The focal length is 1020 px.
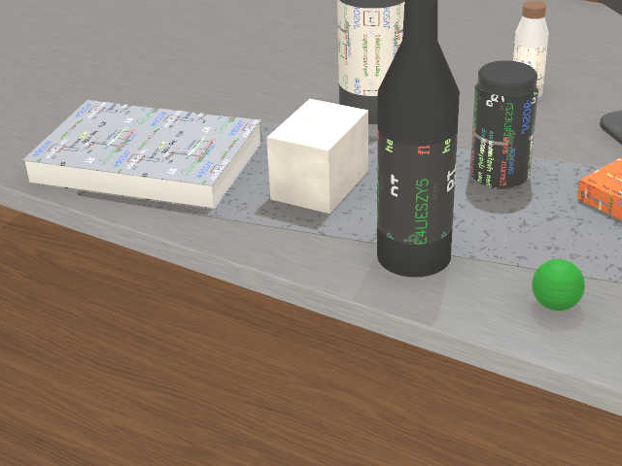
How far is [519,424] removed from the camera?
1907mm

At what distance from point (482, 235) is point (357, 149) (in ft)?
0.582

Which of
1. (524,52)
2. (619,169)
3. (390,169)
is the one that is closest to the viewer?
(390,169)

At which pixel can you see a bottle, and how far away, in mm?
(533, 39), 1299 mm

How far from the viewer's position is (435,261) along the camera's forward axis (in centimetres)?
101.9

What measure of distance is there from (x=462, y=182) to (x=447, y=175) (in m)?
0.209

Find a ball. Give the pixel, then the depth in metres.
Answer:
(558, 284), 0.941 metres

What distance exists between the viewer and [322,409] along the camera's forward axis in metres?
1.960

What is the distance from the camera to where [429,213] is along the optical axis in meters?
0.982

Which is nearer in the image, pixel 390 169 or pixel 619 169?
pixel 390 169

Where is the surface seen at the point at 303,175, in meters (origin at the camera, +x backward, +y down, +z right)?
(-1.114, -0.063, -0.008)

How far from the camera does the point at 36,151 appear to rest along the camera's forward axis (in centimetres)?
120.1

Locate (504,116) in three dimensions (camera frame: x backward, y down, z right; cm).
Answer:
(-110.1, -12.5, 20.9)

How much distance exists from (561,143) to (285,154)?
360mm

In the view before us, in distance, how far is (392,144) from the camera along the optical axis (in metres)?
0.951

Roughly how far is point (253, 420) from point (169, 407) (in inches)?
6.66

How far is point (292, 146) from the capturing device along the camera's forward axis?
43.34 inches

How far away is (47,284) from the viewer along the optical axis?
232.8 centimetres
